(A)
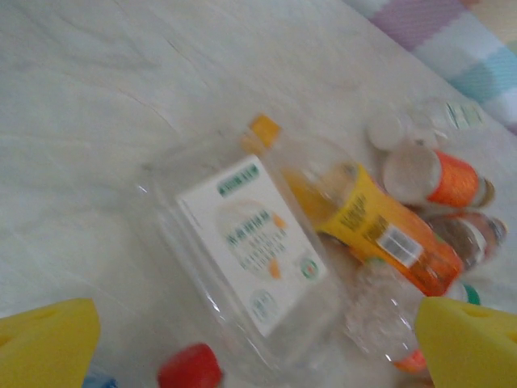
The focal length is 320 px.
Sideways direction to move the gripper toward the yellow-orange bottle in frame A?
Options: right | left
right
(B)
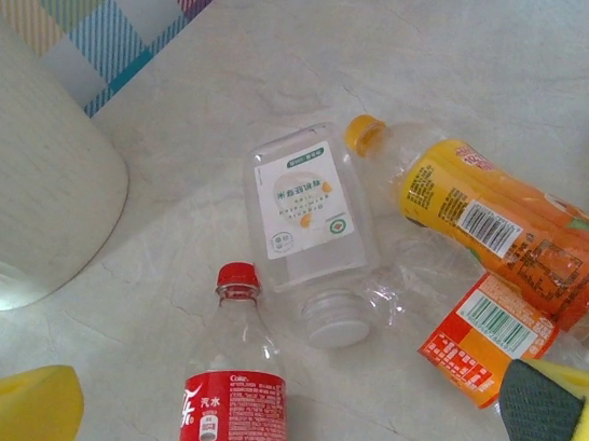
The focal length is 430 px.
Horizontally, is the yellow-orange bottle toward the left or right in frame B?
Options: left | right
right
